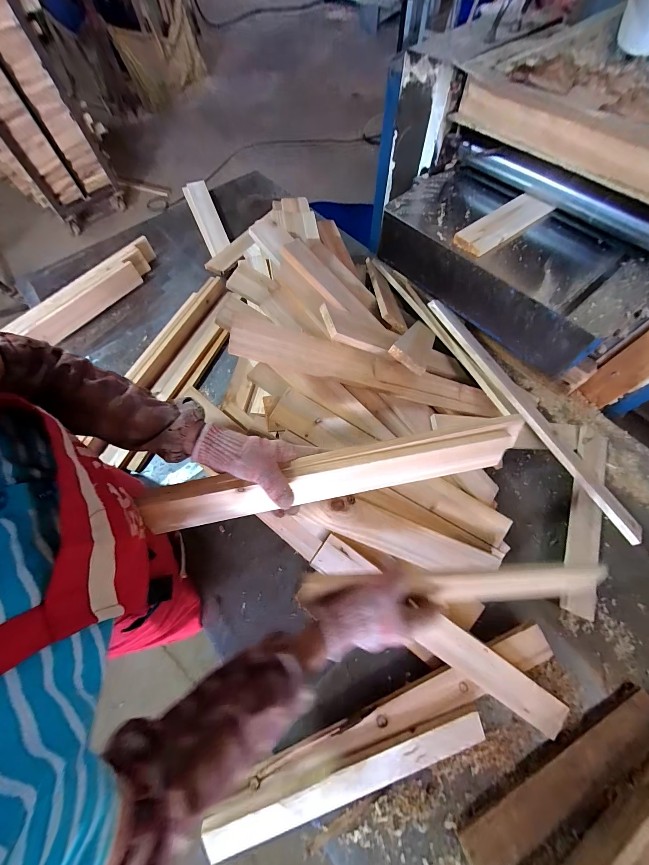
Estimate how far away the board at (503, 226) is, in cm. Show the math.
Endpoints: (461, 249), (543, 201)
Physical span ≈ 20.2 cm
Apparent span = √((543 - 461)² + (249 - 201)²) = 95 px
Focal length ≈ 290 px
Distance = focal length · physical span / apparent span = 290 · 20.2 / 95 = 61.7 cm
